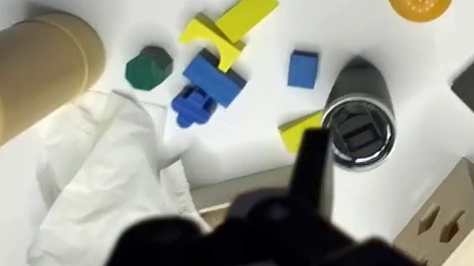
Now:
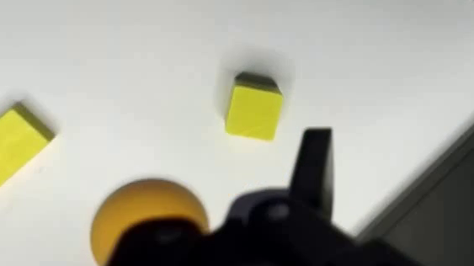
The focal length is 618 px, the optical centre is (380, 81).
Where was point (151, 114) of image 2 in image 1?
out of view
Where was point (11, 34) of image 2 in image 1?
out of view
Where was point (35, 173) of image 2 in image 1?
out of view
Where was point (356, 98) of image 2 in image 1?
out of view
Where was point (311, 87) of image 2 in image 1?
out of view
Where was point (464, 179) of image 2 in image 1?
out of view
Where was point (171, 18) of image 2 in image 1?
out of view
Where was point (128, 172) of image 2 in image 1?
out of view
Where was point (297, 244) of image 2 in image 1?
on the gripper
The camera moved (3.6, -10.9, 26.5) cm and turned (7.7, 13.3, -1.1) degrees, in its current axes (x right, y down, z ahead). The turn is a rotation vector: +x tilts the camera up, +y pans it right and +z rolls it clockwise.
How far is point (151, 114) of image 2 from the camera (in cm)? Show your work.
Match in image 1: out of view, so can't triangulate
Depth by eye ≈ 38.8 cm
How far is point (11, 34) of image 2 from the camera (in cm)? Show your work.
Match in image 1: out of view, so can't triangulate
Depth by eye ≈ 36.2 cm
